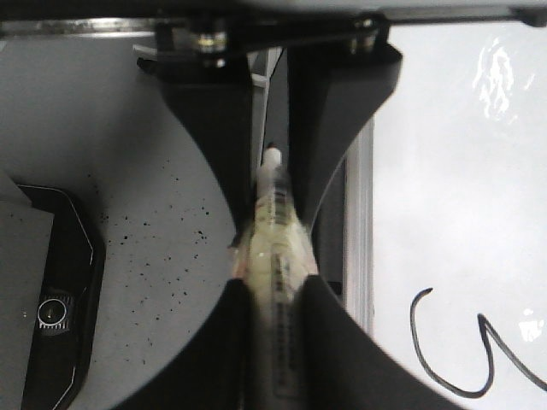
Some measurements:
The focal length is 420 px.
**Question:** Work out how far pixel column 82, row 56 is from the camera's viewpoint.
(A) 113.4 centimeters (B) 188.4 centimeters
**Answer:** (A)

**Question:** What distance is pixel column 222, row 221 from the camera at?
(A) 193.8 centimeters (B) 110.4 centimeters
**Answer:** (B)

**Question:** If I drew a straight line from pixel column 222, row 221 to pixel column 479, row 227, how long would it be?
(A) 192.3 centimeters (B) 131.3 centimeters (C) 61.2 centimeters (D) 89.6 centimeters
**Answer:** (D)

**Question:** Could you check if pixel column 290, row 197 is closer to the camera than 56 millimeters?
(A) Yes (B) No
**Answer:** (B)

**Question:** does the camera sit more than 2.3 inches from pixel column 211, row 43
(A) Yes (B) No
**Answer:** (A)

